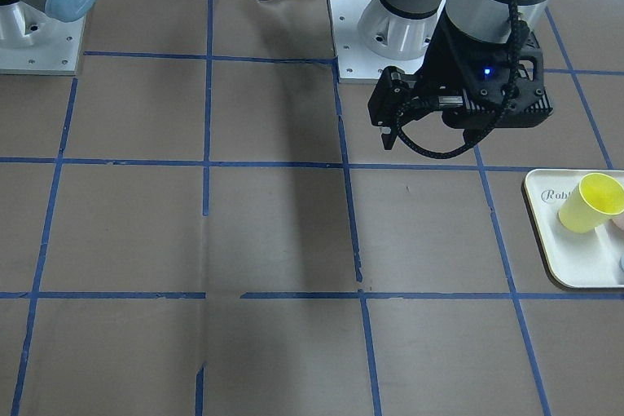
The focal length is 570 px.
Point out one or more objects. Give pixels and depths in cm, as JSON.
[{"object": "cream serving tray", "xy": [592, 258], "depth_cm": 90.7}, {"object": "yellow plastic cup", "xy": [596, 197], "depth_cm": 92.1}]
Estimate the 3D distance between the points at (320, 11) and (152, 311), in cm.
70.4
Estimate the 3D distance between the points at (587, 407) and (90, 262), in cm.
74.8
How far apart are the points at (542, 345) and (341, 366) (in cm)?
30.1
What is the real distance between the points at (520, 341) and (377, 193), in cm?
31.0
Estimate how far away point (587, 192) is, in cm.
91.4
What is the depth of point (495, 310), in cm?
86.3
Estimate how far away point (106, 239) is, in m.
0.89
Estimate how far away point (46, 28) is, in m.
1.07
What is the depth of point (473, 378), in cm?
80.7
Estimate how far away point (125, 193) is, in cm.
93.5
